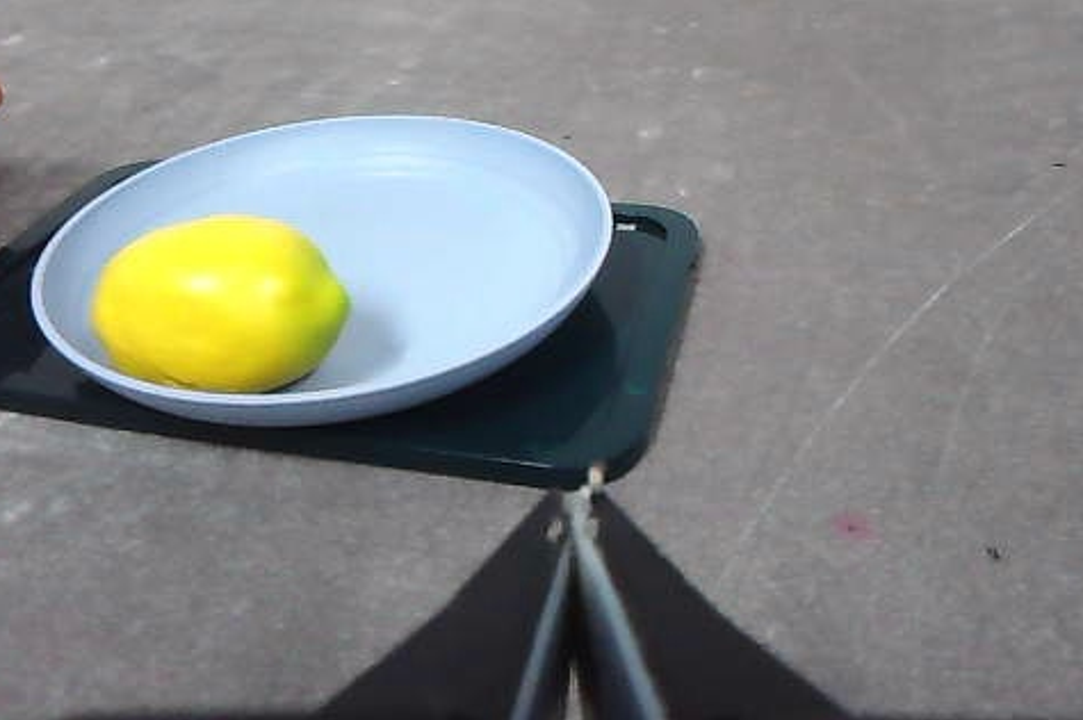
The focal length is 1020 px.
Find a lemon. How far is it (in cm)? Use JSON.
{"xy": [229, 304], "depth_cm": 29.7}
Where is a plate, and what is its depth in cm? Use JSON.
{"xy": [461, 231], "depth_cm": 40.4}
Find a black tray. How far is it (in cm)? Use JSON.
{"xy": [580, 399], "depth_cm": 32.7}
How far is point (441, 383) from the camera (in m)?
0.301
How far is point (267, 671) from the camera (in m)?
0.253
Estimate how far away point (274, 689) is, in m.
0.249
